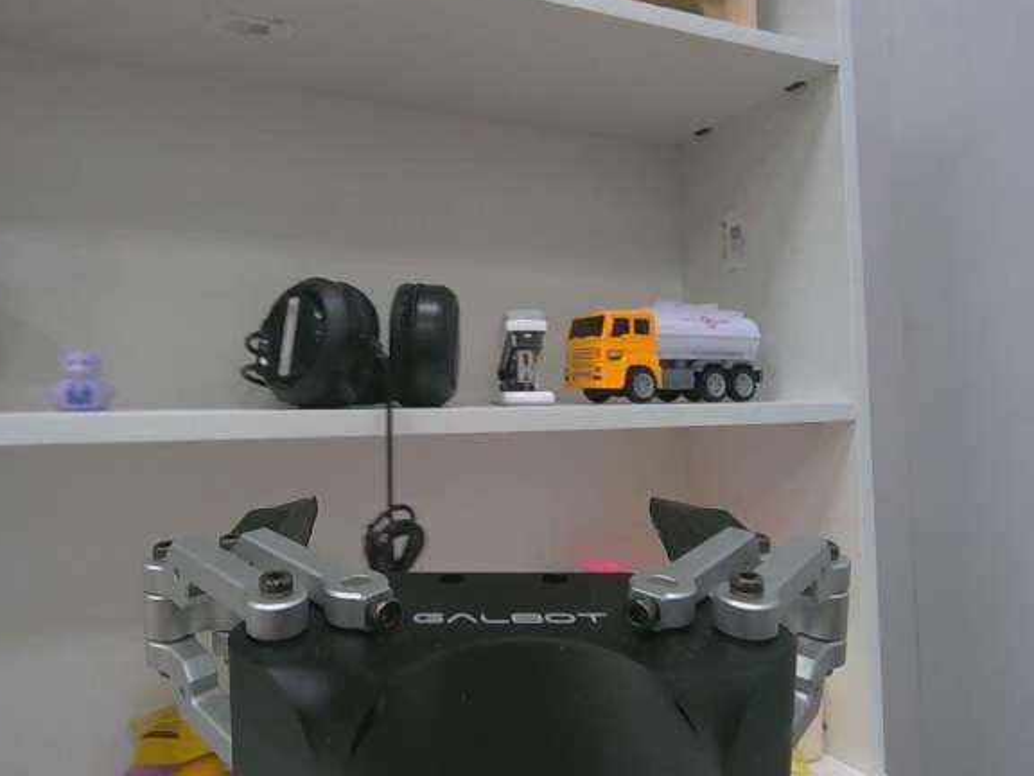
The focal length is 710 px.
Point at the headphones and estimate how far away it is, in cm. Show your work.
Position in the image: (318, 352)
Edges: (350, 286), (350, 405)
Size in pixels = 405 − 286 = 119 px
Real size ≈ 8.8 cm
Distance from the camera = focal length × real size / size in pixels = 710 × 8.8 / 119 = 52.5 cm
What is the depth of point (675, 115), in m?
0.79
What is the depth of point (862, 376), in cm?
65.8
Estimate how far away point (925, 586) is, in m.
1.02
